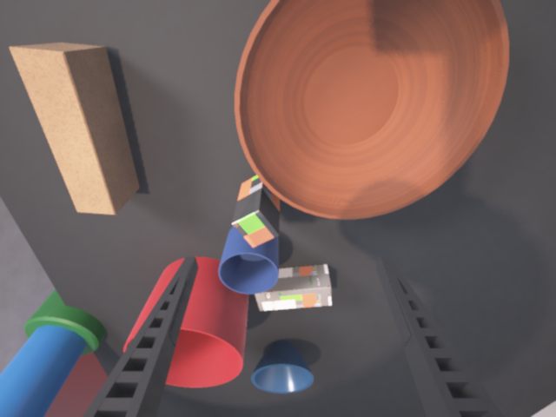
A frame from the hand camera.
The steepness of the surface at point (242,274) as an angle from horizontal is 89 deg.
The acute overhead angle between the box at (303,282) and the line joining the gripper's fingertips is 8 deg.
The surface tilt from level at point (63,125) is 0 deg.
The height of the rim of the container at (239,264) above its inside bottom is 4 centimeters.
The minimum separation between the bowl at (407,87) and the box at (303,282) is 9 centimeters.
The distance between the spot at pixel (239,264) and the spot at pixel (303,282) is 7 centimeters.
